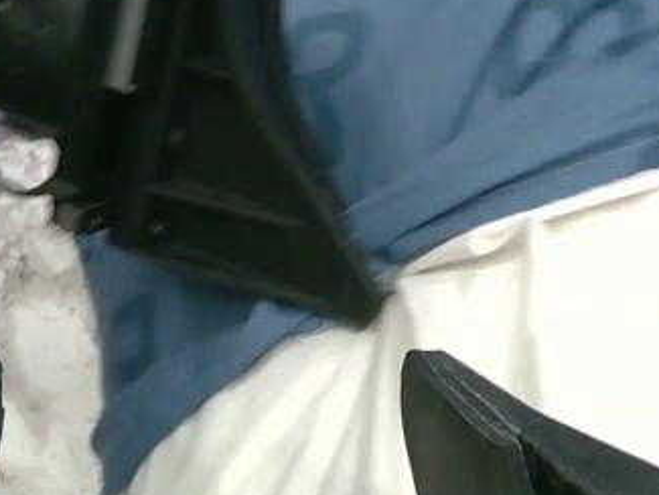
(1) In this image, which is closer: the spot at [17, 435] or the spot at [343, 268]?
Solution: Should be the spot at [343, 268].
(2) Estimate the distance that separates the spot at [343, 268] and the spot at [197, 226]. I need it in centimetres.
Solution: About 5 centimeters apart.
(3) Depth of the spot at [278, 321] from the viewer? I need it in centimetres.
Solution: I'd estimate 26 centimeters.
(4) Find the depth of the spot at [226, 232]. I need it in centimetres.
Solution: Approximately 25 centimeters.
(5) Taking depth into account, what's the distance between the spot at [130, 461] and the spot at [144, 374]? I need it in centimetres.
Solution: It's about 3 centimeters.
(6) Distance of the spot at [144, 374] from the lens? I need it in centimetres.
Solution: Somewhere near 28 centimeters.
